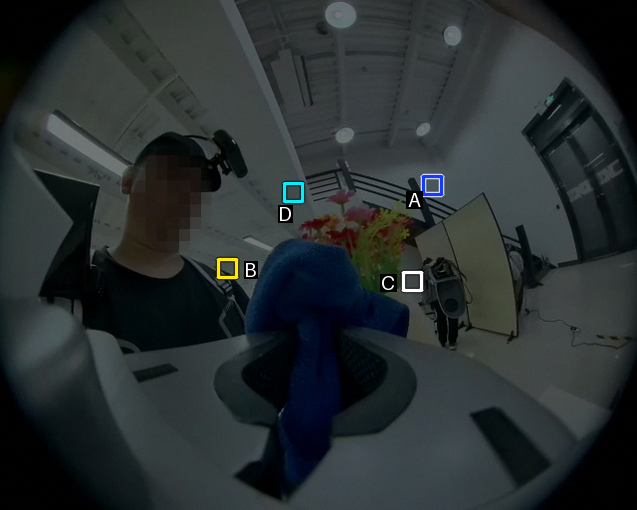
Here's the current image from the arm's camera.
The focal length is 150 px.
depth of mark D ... 2.0m.
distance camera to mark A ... 4.5m.
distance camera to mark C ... 4.0m.
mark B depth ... 5.0m.
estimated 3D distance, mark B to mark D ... 4.4m.
